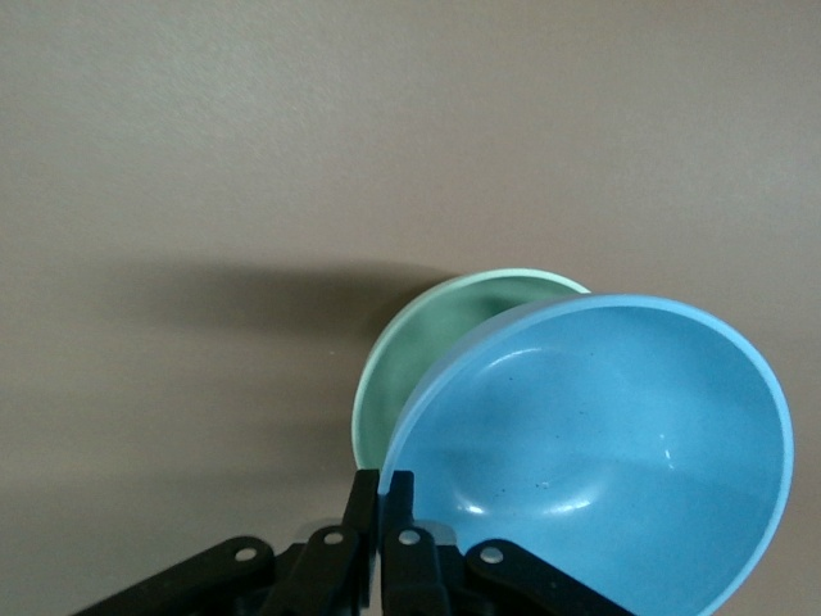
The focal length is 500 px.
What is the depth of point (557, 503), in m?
0.190
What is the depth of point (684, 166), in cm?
27.4
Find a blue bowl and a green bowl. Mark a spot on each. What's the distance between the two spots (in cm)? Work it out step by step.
Blue bowl: pixel (608, 433), depth ≈ 18.7 cm
Green bowl: pixel (423, 333), depth ≈ 23.1 cm
Offset in the image plane ≈ 7.8 cm
Depth offset = 23.1 - 18.7 = 4.4 cm
Total distance = sqrt(offset in the image plane^2 + depth offset^2) = sqrt(7.8^2 + 4.4^2) = 9.0 cm
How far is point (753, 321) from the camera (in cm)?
31.3
